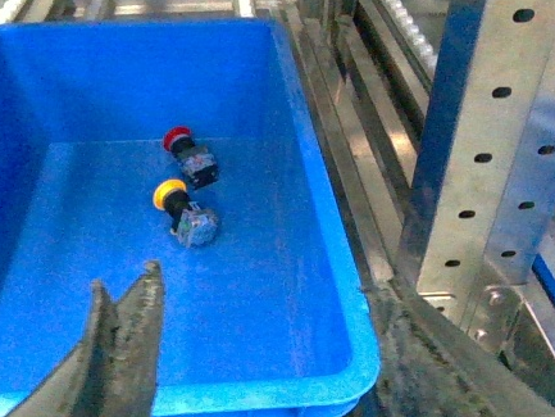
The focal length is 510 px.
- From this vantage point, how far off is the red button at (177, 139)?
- About 618 millimeters.
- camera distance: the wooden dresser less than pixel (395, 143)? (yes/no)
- I don't see the wooden dresser anywhere in the frame.
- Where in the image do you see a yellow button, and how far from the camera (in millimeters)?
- (167, 196), 552 millimeters
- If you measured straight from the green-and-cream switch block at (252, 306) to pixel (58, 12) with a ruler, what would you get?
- No green-and-cream switch block in view, so I can't say.
